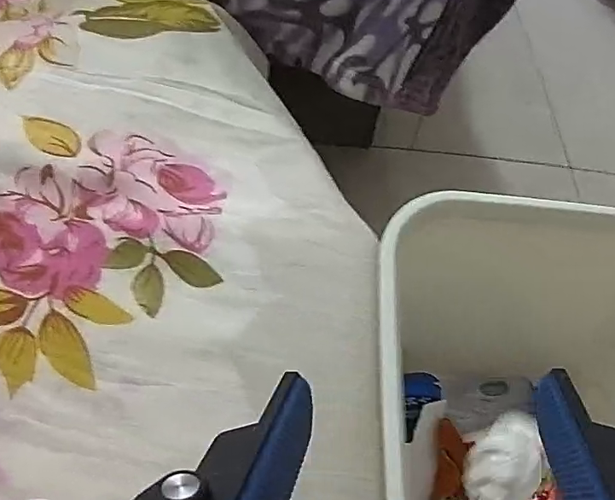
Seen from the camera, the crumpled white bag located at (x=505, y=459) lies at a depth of 36.0 centimeters.
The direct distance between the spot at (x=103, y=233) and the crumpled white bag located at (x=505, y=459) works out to 32.1 centimeters.
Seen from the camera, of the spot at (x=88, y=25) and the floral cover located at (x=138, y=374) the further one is the spot at (x=88, y=25).
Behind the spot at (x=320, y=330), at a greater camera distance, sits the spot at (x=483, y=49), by 52.8 centimeters.
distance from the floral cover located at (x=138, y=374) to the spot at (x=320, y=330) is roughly 8.4 centimeters
